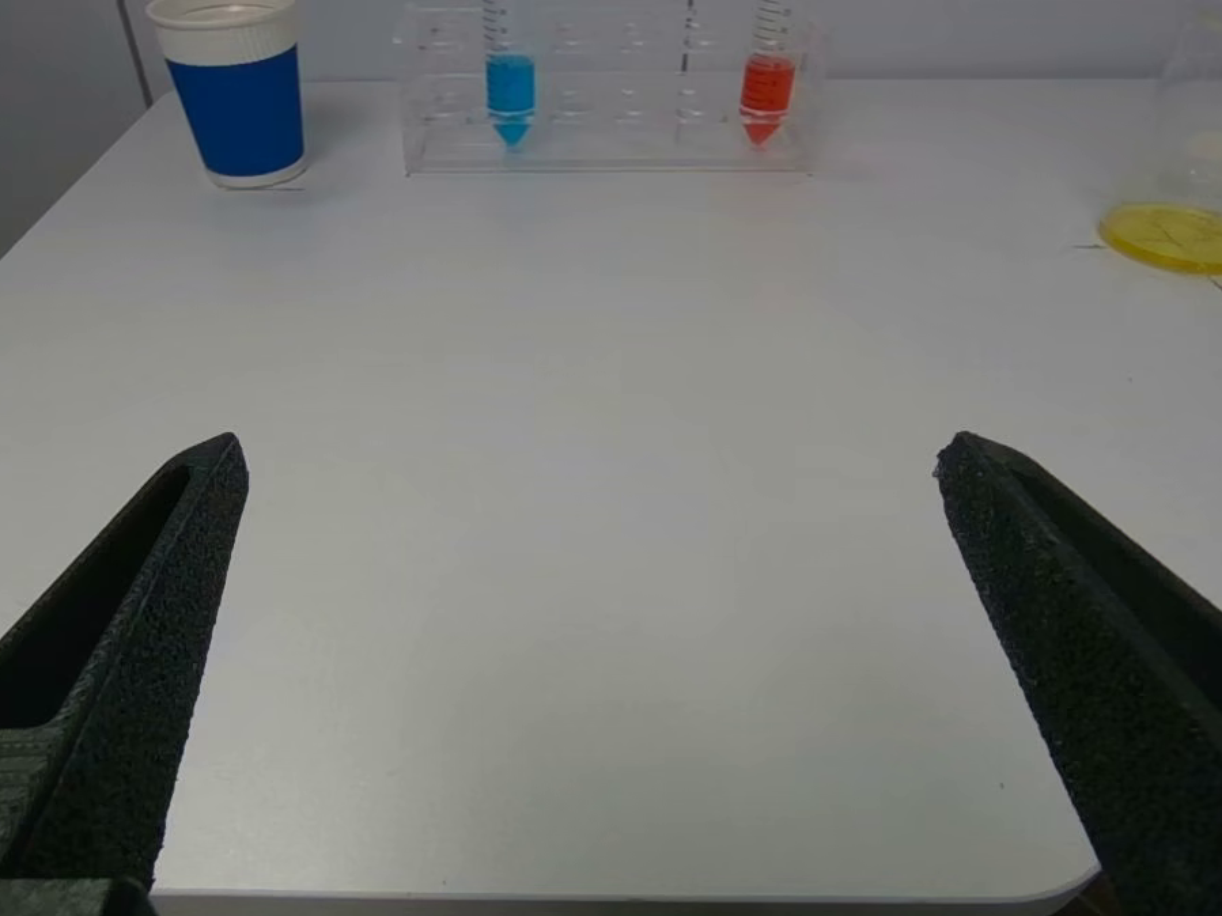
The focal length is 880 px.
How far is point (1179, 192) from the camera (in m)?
0.42
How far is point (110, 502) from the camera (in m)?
0.31
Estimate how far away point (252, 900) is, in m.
0.21
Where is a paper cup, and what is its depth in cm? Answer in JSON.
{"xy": [253, 97], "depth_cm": 47.8}
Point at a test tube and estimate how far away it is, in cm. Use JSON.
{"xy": [767, 93], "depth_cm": 52.0}
